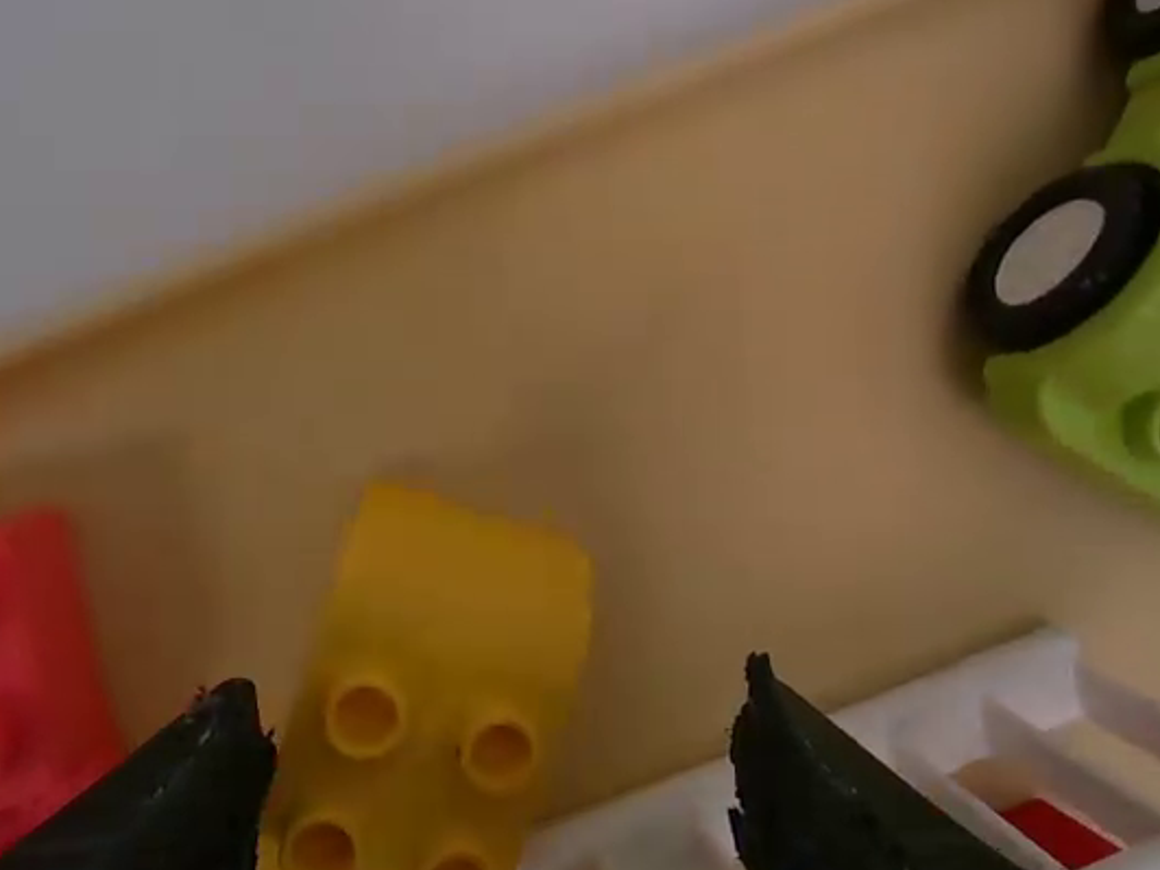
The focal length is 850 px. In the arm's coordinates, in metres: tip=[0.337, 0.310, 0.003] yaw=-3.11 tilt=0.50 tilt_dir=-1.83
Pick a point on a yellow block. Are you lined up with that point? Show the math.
Yellow block: at (430, 635)
Spot straight below the gripper: (493, 724)
Error right in the image ≈ -0.008 m
Error up in the image ≈ 0.009 m
Image right, in the arm's axes = (cos(yaw), sin(yaw)) = (cos(-3.11), sin(-3.11)) = (-1.000, -0.032)
Image up, in the arm's axes = (-sin(yaw), cos(yaw)) = (0.032, -1.000)
Move = error right × image right + error up × image up = -0.008 × (-1.000, -0.032) + 0.009 × (0.032, -1.000) = (0.008, -0.009) m
New position = tip + move = (0.337, 0.310) + (0.008, -0.009) = (0.345, 0.301) m
Distance to move = √(0.008² + (-0.009)²) = 0.012 m
Lined up (within 0.02 m)? 0.012 < 0.02, so yes
